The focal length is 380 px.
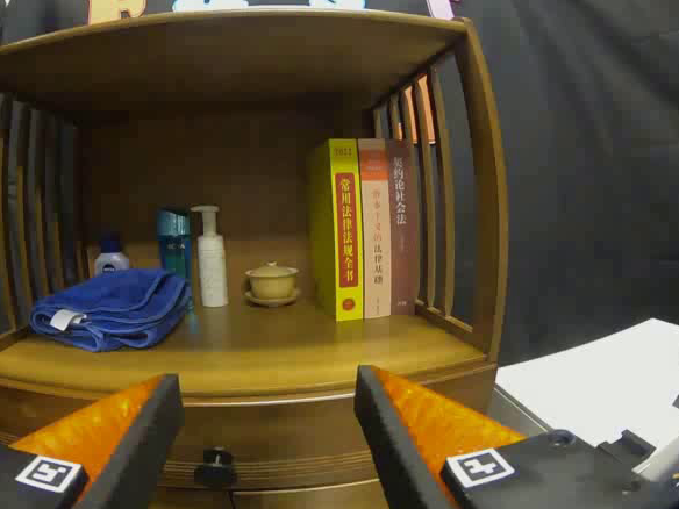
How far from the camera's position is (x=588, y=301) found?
1.224m

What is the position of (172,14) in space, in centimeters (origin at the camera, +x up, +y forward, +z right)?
(28.7, 29.2, -16.1)

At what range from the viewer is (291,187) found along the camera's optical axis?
2.183 ft

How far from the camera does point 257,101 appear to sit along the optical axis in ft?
1.954

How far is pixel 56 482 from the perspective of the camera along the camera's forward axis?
0.052 metres

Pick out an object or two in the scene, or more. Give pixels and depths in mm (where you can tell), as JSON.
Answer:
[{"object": "white table", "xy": [607, 398]}, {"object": "wooden cabinet", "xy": [224, 375], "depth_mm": 341}]

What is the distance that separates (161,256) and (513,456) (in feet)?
1.982

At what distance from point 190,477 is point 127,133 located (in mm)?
654

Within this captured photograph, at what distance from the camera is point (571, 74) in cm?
119.7

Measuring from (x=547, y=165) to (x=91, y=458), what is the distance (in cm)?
139.6

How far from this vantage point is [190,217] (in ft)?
1.970

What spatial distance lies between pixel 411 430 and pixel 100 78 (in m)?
0.558

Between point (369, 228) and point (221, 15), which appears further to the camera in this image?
point (369, 228)

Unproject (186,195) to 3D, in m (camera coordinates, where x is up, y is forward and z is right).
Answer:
(0.118, 0.626, -0.268)

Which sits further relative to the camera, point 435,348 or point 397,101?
point 397,101

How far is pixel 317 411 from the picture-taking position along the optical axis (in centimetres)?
32.3

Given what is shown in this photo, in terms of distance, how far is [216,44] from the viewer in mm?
367

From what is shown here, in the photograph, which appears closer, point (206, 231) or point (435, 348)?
point (435, 348)
